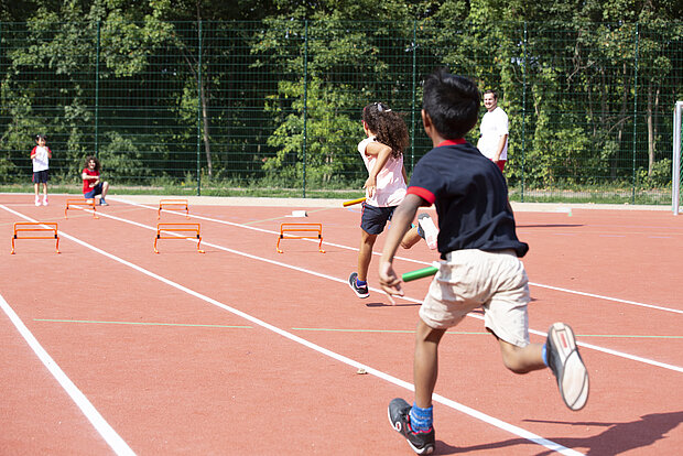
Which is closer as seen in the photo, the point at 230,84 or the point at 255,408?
the point at 255,408

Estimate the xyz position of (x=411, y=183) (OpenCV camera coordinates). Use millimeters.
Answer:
(336, -214, 4172)

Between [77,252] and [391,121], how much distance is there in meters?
5.82

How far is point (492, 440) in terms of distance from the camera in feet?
15.1

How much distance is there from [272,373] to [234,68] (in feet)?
62.6

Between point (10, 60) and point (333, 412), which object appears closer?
point (333, 412)

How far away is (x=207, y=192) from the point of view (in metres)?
23.5

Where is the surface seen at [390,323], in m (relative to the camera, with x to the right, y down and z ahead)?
(0.43, 0.83, 7.61)

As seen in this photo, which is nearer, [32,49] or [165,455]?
[165,455]

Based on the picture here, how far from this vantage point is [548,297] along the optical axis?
889cm

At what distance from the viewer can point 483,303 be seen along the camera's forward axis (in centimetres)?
427

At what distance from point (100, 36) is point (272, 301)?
59.3 ft

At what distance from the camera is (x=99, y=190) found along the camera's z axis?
804 inches

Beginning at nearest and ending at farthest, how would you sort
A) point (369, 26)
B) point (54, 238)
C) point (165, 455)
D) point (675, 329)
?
point (165, 455) → point (675, 329) → point (54, 238) → point (369, 26)

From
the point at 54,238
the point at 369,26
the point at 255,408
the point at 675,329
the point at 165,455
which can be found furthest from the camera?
the point at 369,26

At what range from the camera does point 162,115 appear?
24.4 m

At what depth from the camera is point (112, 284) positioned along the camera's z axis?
31.5 feet

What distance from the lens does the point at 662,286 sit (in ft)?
31.7

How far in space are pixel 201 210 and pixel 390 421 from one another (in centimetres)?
1522

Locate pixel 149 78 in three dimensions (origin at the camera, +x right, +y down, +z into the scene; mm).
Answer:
(-5443, -4226, 24625)

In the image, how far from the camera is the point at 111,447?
4477mm

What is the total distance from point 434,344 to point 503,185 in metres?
0.86

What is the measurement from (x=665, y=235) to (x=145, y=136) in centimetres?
1465
